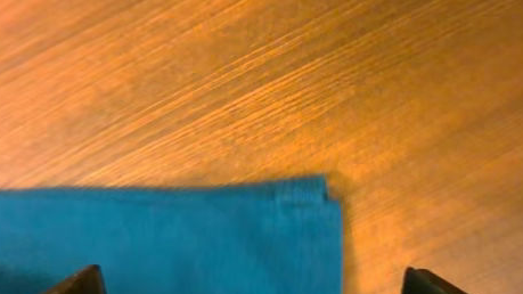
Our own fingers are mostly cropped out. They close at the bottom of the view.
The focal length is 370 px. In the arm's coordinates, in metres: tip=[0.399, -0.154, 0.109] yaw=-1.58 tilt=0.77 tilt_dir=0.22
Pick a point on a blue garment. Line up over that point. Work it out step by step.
Blue garment: at (218, 258)
Spot straight below the gripper: (309, 277)
Offset right in the picture ≈ -0.055 m
Offset up in the picture ≈ 0.010 m
Picture right, in the arm's axes = (cos(yaw), sin(yaw)) = (cos(-1.58), sin(-1.58)) = (-0.009, -1.000)
Picture up, in the arm's axes = (-sin(yaw), cos(yaw)) = (1.000, -0.009)
Move = offset right × picture right + offset up × picture up = -0.055 × (-0.009, -1.000) + 0.010 × (1.000, -0.009) = (0.010, 0.055) m
Target = tip + move = (0.399, -0.154) + (0.010, 0.055) = (0.409, -0.099) m
Length of the move = √(0.010² + 0.055²) = 0.056 m
Lined up before the move (within 0.02 m)? 0.056 ≥ 0.02, so no
